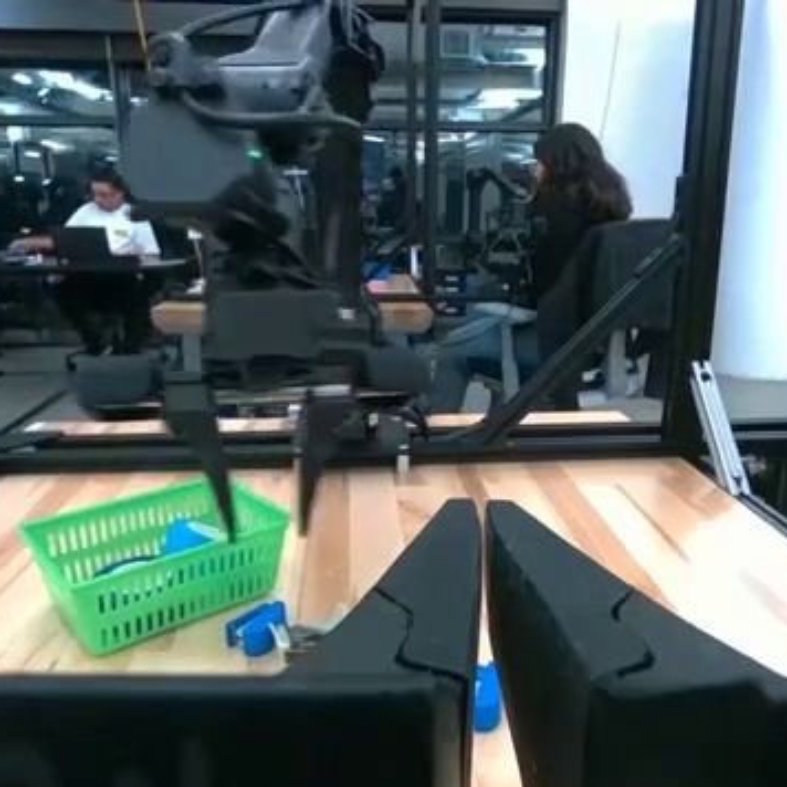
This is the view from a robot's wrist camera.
Robot, how far are your fingertips from the green bin near (120, 606)?
Approximately 0.384 metres.
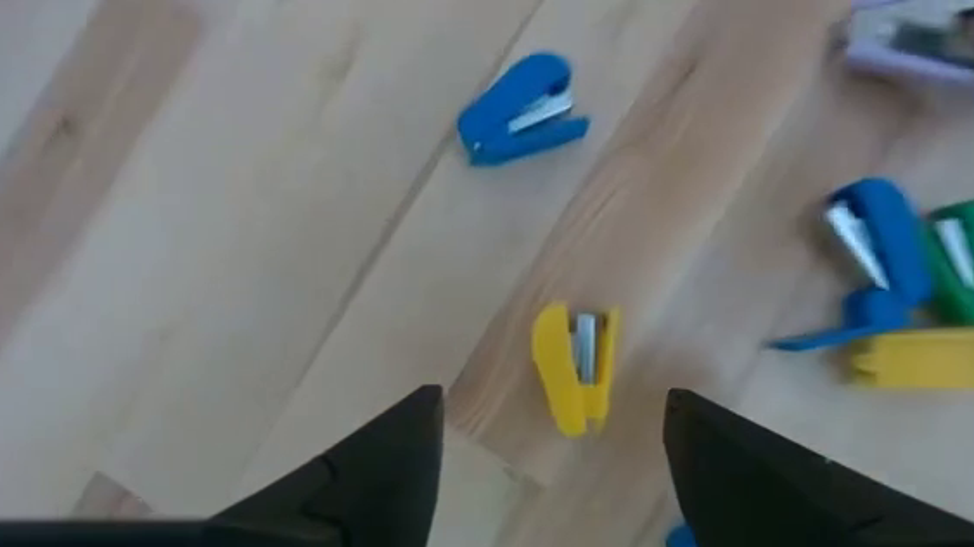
Robot, how far are your fingertips from the yellow stapler near (573, 340)?
Approximately 0.063 metres.
